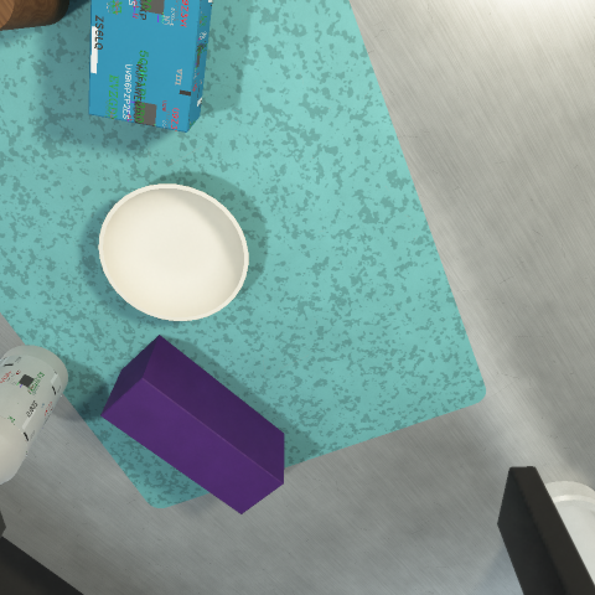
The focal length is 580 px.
**To aim at the box at 149,61, where should the TCP go, across and up or down (inches)? No need to be exact. Count right and down as positive.**
[-3, -2]

**By how much, and which way, is the bowl at 174,252 off to the side of the gripper (inches)? No need to be exact. Count right as positive.**
-3

**Left or right: which way must the jaws travel to line up with pixel 150,68?**
left

**image from the wrist: is it up or down to get on pixel 181,51**
up

**Straight-line distance, gripper fingertips to the block at 197,425 (inches)? No need to be exact.**
13

**wrist cam says up or down from the gripper's centerline for pixel 150,68?**
up

**How far past the fingertips, in the pointing direction, is the bowl at 174,252 (inches)? No need to be exact.**
13

